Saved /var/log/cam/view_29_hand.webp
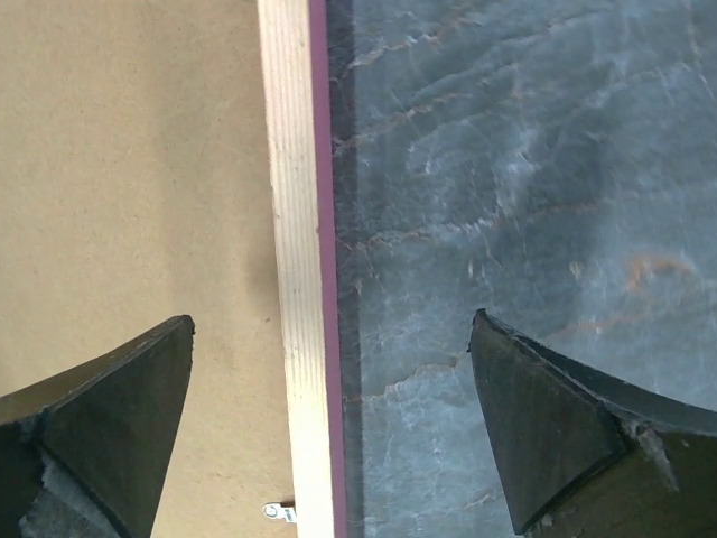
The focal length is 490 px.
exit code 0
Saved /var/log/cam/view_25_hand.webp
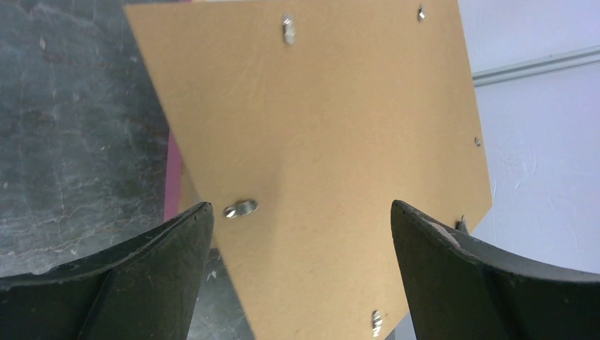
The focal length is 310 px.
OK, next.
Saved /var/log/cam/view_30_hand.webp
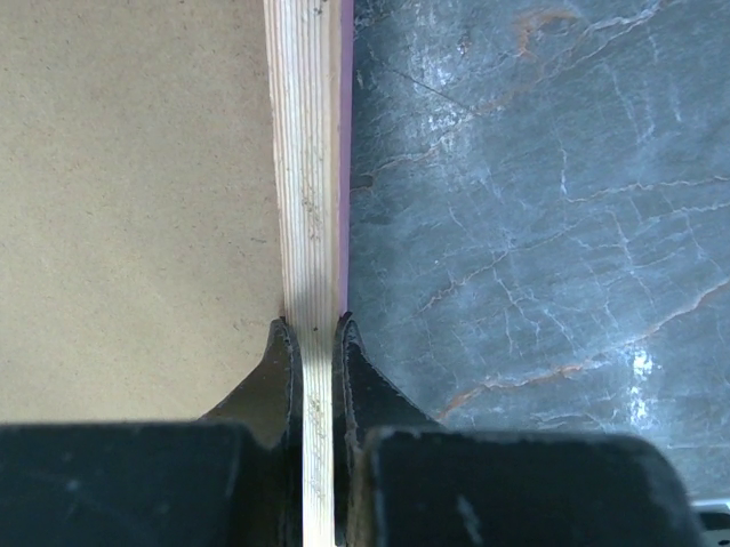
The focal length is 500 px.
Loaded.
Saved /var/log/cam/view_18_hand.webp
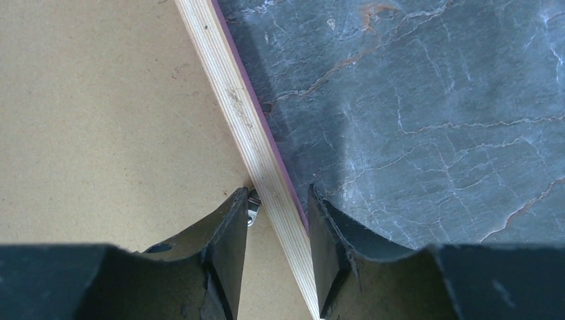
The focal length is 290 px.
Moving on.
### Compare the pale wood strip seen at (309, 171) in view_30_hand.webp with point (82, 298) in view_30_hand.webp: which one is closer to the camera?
The pale wood strip seen at (309, 171) in view_30_hand.webp.

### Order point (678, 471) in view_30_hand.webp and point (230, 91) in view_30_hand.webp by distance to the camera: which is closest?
Point (230, 91) in view_30_hand.webp.

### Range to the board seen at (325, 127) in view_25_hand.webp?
Roughly 24.4 cm.

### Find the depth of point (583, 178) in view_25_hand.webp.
Roughly 63.5 cm.

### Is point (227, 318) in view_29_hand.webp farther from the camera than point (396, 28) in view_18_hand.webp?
Yes.

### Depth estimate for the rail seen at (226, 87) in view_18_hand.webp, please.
Roughly 14.3 cm.

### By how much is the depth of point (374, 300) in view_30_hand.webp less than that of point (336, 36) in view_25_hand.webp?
4.5 cm.

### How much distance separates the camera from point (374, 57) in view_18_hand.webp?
Roughly 14.5 cm.

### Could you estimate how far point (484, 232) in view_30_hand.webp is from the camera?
Roughly 19.2 cm.

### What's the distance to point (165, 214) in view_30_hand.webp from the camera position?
Roughly 18.0 cm.

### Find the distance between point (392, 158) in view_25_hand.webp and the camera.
Roughly 29.7 cm.

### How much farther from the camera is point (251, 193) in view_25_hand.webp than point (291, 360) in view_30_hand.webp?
9.3 cm.

